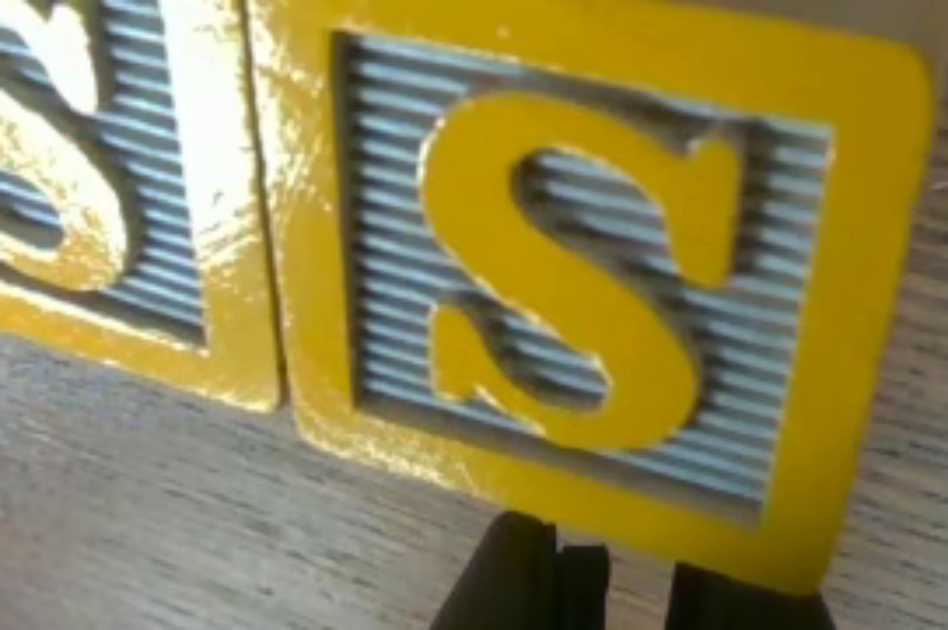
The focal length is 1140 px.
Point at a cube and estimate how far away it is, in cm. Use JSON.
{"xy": [599, 22], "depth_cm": 4.5}
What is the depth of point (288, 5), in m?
0.050
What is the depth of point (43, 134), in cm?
6.0
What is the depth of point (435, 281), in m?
0.056
